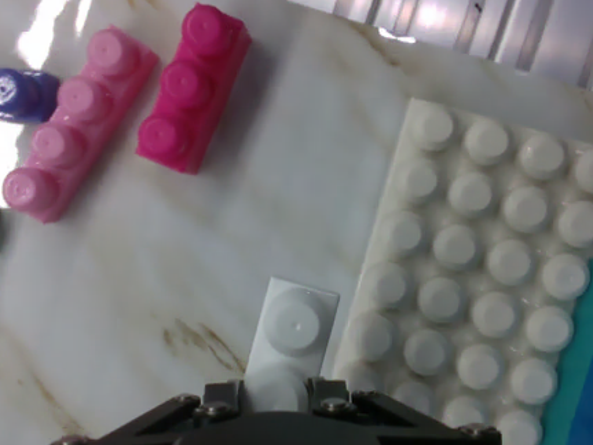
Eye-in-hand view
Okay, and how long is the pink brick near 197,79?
About 9.0 cm.

